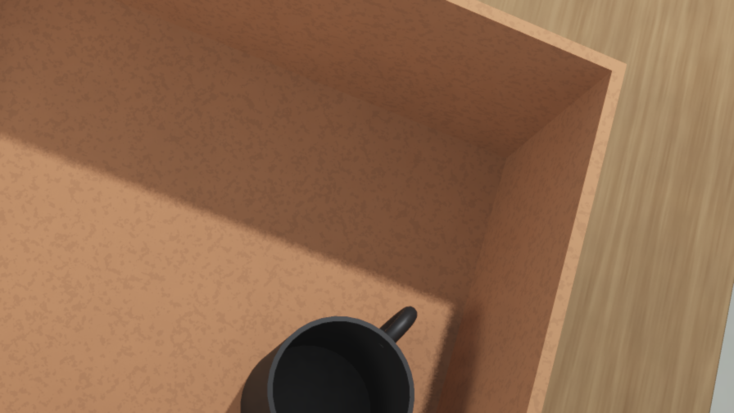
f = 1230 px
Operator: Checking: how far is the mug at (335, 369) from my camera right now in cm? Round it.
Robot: about 80 centimetres
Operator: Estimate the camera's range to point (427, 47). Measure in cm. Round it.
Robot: about 77 centimetres
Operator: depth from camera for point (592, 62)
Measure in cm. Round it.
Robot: about 73 centimetres
